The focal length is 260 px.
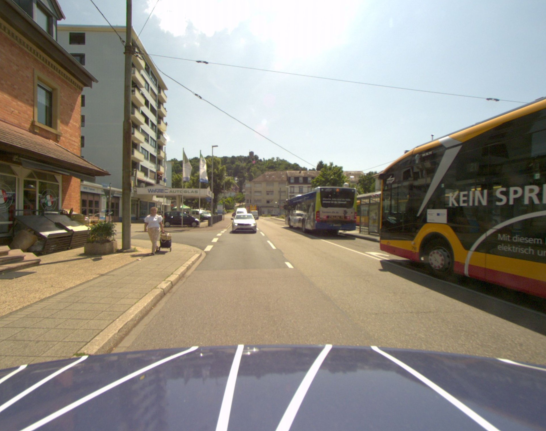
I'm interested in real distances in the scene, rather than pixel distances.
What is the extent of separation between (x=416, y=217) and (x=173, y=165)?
173 ft

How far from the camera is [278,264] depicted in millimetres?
8220

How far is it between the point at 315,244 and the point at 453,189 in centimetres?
601

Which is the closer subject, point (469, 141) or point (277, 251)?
point (469, 141)

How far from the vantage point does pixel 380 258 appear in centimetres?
961

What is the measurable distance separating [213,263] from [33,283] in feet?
15.9

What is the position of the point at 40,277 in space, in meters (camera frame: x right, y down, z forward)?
(-5.50, 1.47, 5.46)

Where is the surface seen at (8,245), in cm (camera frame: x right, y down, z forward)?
(-845, 97, 726)

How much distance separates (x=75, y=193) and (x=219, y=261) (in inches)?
303

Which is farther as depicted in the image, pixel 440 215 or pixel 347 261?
pixel 347 261

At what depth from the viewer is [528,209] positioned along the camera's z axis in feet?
14.7

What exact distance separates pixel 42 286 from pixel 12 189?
6.16 metres

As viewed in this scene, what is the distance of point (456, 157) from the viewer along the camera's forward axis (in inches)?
233

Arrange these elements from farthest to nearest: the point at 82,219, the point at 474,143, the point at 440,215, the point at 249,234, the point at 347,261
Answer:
the point at 249,234 > the point at 82,219 > the point at 347,261 > the point at 440,215 > the point at 474,143

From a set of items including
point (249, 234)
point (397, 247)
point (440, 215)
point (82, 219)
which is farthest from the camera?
point (249, 234)

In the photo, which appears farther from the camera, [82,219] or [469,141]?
[82,219]

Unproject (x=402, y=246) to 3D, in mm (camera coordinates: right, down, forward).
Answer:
(3448, 859, 7618)

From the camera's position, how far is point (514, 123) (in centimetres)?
476

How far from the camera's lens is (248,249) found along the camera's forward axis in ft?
37.5

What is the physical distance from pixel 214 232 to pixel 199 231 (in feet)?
8.88

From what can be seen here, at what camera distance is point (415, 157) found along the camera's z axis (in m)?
7.11

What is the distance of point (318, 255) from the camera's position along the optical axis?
994cm

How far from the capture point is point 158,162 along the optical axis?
4428 cm
